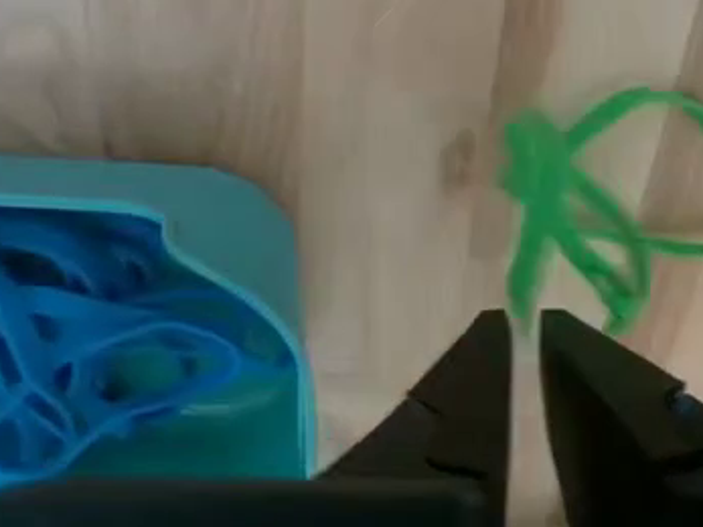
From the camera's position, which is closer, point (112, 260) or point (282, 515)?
point (282, 515)

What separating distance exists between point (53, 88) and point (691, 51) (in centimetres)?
15.1

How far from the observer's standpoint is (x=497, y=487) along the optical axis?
0.061m

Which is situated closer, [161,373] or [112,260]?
[112,260]

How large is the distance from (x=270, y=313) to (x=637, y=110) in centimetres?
10.6

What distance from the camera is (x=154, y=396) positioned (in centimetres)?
18.2

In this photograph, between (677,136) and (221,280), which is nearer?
(221,280)

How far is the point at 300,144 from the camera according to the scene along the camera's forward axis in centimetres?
16.5

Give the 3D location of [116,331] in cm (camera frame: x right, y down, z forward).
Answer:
(-5.3, 1.5, 16.2)

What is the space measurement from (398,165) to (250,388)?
0.073m

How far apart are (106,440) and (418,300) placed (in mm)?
92

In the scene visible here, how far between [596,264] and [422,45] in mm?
80

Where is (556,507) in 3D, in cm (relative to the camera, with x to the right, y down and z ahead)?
(7.6, 9.1, 23.8)

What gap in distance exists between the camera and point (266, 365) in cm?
17.9

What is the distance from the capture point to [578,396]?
78 mm

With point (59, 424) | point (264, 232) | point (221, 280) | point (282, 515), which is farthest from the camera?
point (59, 424)

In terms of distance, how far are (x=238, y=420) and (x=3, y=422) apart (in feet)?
0.180

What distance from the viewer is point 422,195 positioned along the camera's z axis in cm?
17.2

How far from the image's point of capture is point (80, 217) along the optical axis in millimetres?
162

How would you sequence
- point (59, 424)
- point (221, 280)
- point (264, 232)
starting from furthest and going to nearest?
point (59, 424), point (264, 232), point (221, 280)

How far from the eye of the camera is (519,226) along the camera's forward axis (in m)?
0.176

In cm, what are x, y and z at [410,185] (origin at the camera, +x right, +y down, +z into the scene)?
(1.6, -2.0, 17.0)

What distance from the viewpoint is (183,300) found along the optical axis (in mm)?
168
